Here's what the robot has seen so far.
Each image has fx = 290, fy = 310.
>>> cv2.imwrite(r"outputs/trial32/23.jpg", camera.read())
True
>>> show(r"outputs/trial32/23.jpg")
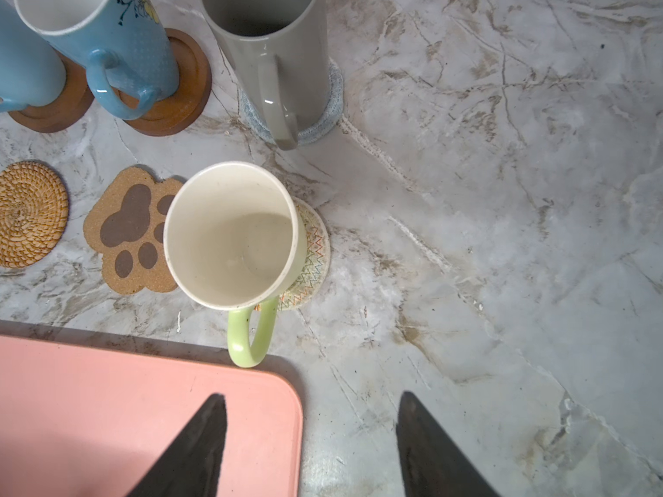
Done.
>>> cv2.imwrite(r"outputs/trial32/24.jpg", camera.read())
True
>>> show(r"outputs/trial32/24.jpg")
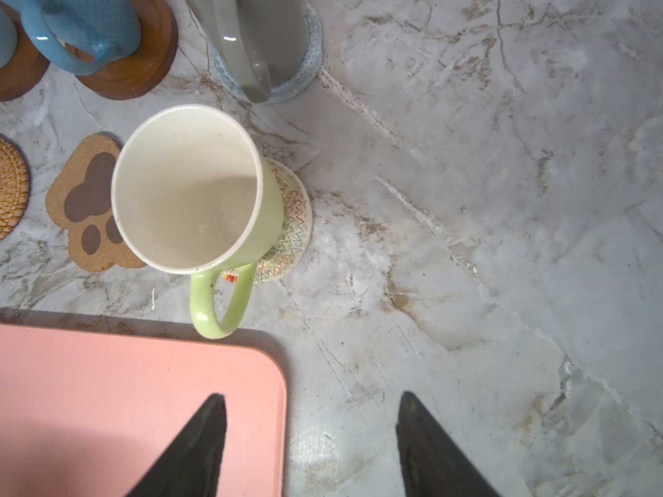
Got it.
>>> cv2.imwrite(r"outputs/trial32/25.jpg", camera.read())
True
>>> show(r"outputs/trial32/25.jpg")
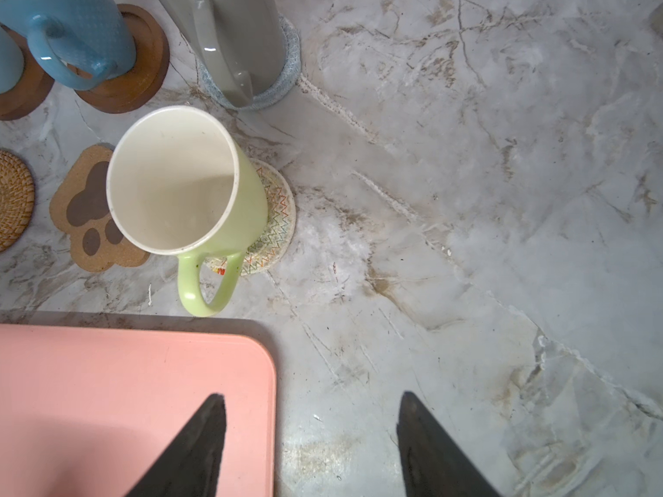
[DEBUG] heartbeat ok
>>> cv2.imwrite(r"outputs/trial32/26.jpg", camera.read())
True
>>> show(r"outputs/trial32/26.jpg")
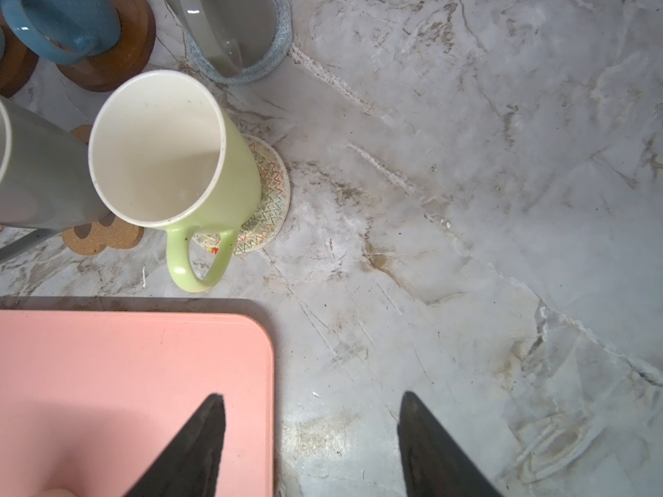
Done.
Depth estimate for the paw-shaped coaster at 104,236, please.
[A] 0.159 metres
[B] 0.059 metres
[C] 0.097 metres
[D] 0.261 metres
[D]

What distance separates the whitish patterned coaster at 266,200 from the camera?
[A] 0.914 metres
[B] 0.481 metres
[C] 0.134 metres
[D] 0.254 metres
[D]

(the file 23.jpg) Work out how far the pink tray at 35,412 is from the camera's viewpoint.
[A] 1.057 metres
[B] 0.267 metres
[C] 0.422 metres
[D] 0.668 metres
[B]

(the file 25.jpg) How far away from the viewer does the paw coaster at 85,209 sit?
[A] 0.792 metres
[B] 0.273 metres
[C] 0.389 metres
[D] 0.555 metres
[B]

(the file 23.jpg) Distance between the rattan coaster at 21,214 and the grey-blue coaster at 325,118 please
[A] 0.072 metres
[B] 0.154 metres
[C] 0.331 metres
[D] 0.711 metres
[C]

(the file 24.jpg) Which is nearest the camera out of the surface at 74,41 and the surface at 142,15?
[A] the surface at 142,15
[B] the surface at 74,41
[B]

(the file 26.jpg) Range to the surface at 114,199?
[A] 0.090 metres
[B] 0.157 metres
[B]

